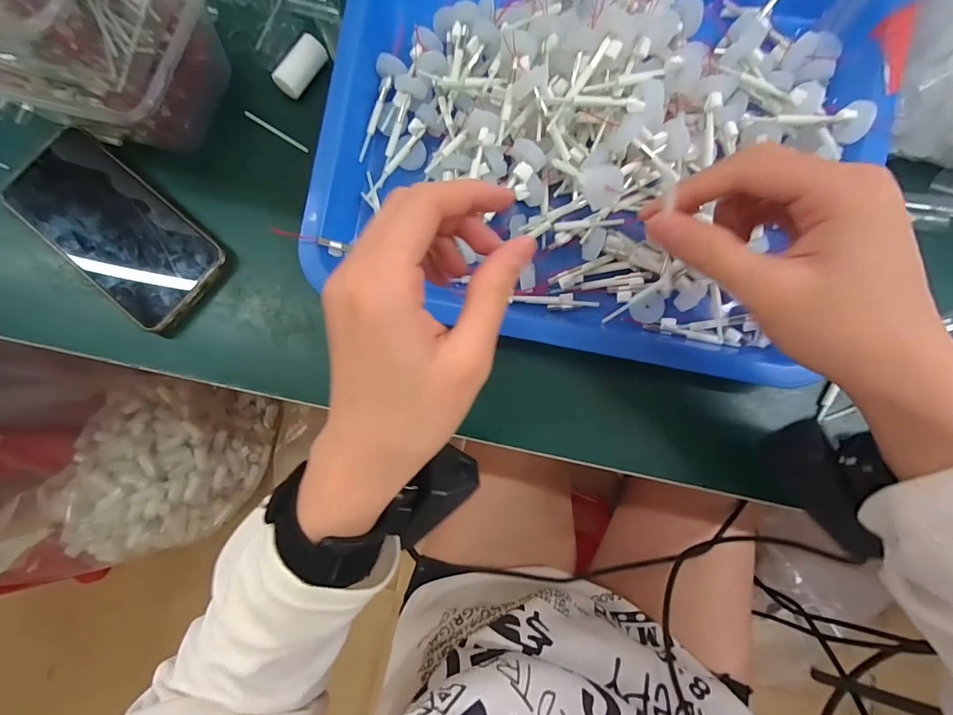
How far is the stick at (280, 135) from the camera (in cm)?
32.5
